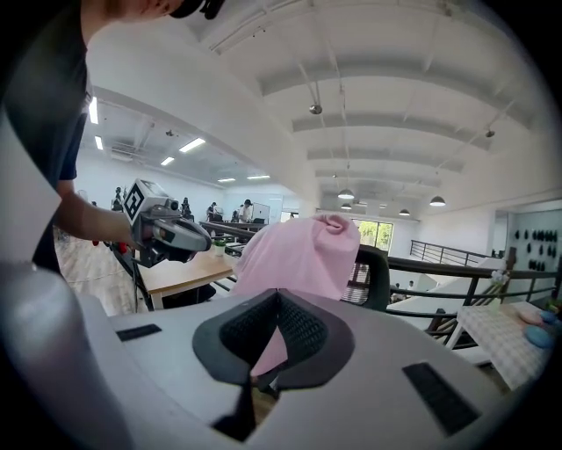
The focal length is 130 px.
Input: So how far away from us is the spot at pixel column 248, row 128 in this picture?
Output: 2.14 m
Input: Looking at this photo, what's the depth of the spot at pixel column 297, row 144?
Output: 3.79 m
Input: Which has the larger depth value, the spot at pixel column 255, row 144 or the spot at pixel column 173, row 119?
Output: the spot at pixel column 255, row 144
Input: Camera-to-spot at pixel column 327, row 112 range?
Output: 2.49 m
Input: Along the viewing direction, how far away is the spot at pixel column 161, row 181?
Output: 4.06 m
